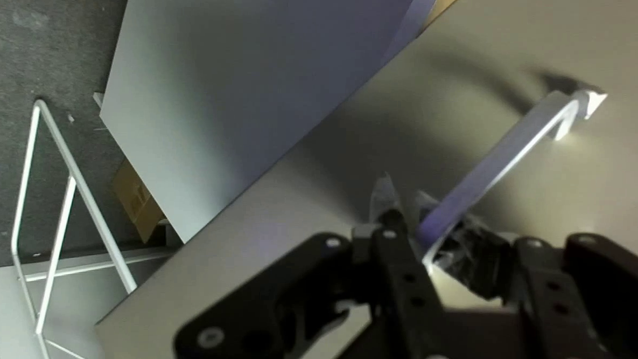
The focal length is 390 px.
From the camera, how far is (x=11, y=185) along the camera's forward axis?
3.651 ft

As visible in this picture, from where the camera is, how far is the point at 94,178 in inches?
48.46

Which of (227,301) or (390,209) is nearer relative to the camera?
(227,301)

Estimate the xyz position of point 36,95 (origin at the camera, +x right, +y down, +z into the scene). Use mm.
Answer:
(-705, -209, 1014)

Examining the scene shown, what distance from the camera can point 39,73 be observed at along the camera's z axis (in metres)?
0.99

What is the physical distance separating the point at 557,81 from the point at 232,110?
1.730ft

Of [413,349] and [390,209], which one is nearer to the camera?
[413,349]

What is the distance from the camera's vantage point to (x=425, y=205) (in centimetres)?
16.4

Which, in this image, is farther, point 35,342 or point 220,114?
point 35,342

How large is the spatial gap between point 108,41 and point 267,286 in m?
1.13

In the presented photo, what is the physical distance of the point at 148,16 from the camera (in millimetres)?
826

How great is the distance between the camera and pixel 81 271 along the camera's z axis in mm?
1383

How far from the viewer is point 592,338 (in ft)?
0.24

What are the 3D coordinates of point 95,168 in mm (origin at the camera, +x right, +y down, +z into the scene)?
(-671, -31, 1211)

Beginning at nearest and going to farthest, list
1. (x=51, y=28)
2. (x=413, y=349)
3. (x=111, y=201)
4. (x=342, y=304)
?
(x=413, y=349)
(x=342, y=304)
(x=51, y=28)
(x=111, y=201)

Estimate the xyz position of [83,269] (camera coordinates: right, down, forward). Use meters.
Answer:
(-0.814, 0.312, 1.390)

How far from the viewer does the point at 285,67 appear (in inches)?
22.07

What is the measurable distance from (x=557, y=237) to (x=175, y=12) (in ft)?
2.54

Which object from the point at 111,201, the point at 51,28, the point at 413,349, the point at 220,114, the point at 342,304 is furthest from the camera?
the point at 111,201

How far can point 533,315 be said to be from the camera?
0.271ft

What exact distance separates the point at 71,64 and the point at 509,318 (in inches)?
46.67

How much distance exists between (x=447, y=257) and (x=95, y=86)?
1.17 meters

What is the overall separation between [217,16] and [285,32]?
0.17 m
